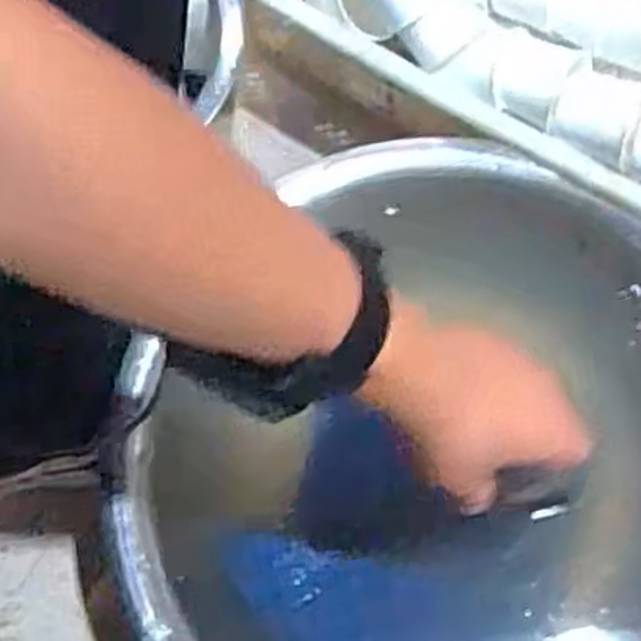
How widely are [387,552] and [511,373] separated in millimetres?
226

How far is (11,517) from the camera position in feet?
2.627

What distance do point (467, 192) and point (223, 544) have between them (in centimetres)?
31.5

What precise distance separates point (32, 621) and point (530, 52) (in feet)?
1.901

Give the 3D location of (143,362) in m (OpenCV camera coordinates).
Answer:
(-0.121, 0.028, 0.700)

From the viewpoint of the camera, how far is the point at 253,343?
0.390 meters

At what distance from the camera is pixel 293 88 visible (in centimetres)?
93.1

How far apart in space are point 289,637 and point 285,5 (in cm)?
48.1

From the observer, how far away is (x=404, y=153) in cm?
76.0

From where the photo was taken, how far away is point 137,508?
66.1 cm

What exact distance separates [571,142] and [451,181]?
3.79 inches

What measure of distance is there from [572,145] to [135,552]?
42.1 cm

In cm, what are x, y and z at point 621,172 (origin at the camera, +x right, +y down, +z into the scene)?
(22.4, -11.0, 71.5)

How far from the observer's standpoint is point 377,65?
777 mm

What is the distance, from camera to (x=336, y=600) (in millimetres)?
683

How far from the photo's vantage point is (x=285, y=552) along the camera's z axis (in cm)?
69.7

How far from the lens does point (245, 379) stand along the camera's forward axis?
469 millimetres

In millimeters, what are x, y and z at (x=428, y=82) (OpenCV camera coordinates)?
(85, -187, 759)
